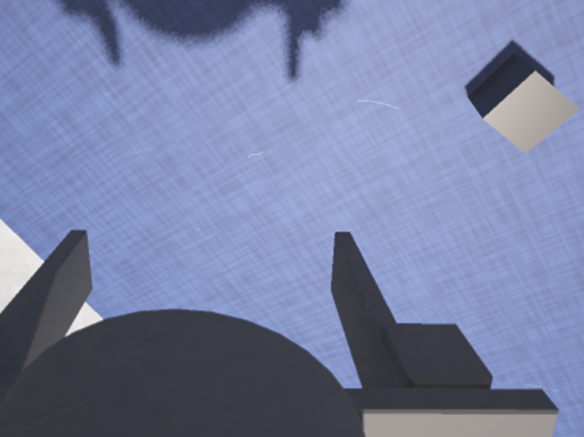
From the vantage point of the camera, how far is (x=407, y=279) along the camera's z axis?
1.077 feet

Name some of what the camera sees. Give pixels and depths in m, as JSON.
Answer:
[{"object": "cube", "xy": [521, 104], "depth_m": 0.230}]

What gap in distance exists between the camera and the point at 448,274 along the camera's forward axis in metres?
0.324

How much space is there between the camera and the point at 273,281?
336mm

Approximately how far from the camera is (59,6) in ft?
0.789

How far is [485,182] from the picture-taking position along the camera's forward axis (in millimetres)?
285

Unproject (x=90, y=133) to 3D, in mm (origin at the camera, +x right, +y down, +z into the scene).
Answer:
(-120, -51, 281)

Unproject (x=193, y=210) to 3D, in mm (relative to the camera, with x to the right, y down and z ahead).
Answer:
(-63, -5, 308)

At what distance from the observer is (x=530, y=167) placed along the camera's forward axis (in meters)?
0.279

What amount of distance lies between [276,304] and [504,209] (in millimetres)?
158

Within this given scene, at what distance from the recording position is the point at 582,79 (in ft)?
0.822

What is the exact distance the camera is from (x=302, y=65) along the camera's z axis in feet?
0.829

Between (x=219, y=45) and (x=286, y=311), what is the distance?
0.189 m
